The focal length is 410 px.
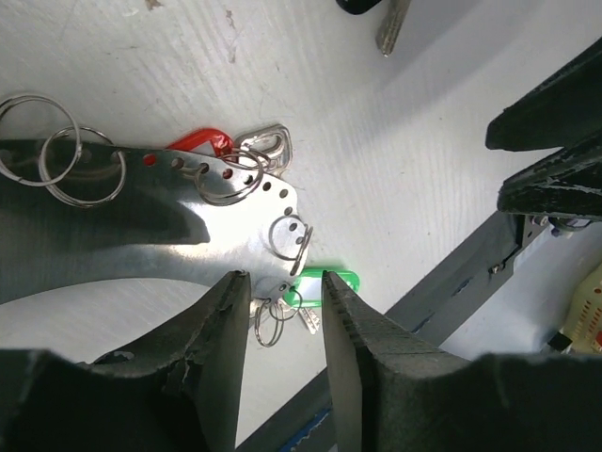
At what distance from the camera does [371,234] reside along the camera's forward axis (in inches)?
8.96

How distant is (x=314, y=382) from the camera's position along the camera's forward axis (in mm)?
274

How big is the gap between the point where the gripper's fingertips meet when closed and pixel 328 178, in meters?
0.058

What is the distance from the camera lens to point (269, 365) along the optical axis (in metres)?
0.232

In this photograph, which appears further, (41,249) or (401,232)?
(401,232)

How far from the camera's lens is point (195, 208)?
149mm

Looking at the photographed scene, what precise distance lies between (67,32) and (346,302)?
10.0 cm

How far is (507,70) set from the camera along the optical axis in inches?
8.95

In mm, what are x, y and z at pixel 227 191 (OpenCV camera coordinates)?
(-28, -13, 155)

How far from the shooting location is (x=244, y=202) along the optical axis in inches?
6.37

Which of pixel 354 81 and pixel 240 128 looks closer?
pixel 240 128

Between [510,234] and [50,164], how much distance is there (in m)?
0.342

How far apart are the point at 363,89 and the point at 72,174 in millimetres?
116

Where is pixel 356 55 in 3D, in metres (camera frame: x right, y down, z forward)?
(0.022, -0.067, 0.161)

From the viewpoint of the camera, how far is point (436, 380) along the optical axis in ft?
0.138

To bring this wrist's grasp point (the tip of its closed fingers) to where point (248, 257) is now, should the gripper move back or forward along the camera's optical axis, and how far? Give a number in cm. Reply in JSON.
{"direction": "forward", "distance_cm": 3.0}

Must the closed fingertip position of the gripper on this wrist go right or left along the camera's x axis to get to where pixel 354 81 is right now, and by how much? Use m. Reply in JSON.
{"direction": "right", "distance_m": 0.027}

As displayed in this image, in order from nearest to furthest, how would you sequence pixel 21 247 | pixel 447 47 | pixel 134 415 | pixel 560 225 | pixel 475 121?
pixel 134 415
pixel 21 247
pixel 447 47
pixel 475 121
pixel 560 225

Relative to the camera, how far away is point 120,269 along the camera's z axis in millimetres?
143

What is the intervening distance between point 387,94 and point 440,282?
18.1cm

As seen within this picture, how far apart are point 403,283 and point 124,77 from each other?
0.720 ft

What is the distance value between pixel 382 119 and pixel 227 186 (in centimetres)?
8.1

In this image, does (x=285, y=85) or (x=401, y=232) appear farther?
(x=401, y=232)

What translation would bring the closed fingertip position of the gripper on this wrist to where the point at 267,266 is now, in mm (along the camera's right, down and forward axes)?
(-9, -1, 39)

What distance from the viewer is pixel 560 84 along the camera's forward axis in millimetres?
137

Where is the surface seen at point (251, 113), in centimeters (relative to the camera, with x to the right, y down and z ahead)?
(-1.8, -4.0, 14.5)

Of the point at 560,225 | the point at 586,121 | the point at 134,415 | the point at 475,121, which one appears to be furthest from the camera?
the point at 560,225
